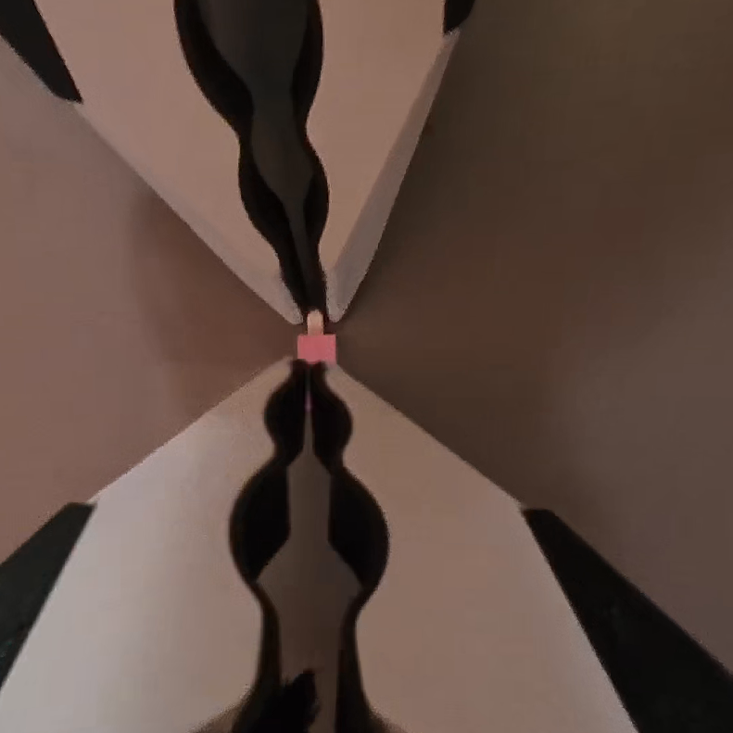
Where along the depth axis is the spot at (x=152, y=55), counting from the camera? -> 11.4 cm.
Could you estimate how far the spot at (x=52, y=499) is from the camera? -> Looks like 16.7 cm.
Give the depth of the spot at (x=356, y=373) relative to the camera. -> The camera is 16.7 cm from the spot at (x=356, y=373).
What is the distance between the camera and the spot at (x=45, y=125)? -> I'd say 17.3 cm.
Report the depth value at the spot at (x=536, y=159). -> I'd say 17.0 cm.
